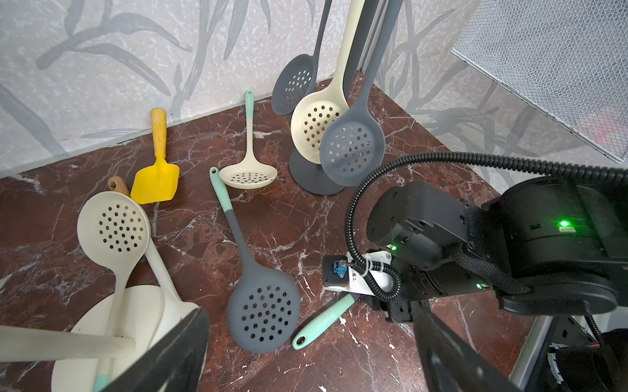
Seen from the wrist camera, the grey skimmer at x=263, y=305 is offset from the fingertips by 6.7 centimeters to the left.
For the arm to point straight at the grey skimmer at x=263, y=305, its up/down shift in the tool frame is 17.1 centimeters down.
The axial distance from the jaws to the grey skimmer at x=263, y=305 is 14.0 centimeters.
